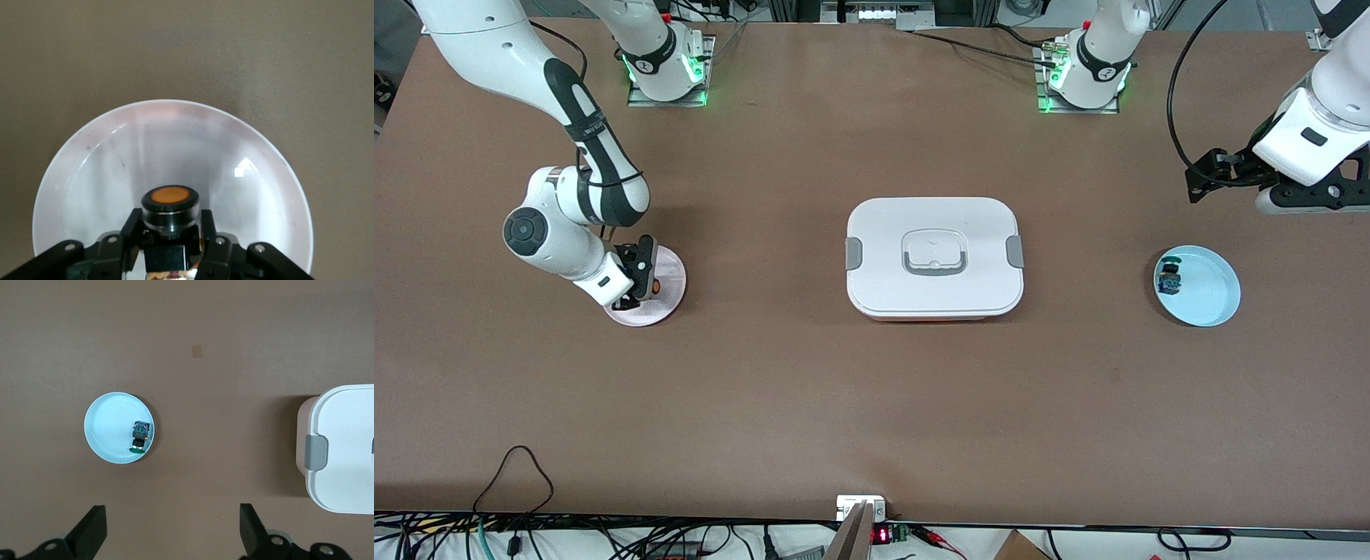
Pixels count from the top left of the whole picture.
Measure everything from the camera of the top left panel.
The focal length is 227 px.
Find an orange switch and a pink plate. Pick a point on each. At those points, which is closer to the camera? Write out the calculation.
Orange switch: at (171, 201), depth ≈ 12.8 cm
Pink plate: at (176, 140), depth ≈ 15.2 cm
Compare the depths: 12.8 < 15.2
Closer to the camera: orange switch
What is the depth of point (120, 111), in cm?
14.4
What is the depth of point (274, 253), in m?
0.10
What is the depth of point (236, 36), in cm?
14.9
